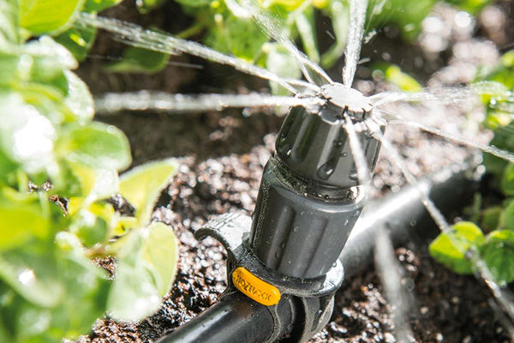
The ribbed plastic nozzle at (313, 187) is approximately 0.024 m in width.
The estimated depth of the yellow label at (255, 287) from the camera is 0.199 m.
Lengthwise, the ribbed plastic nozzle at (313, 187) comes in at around 0.045 m.
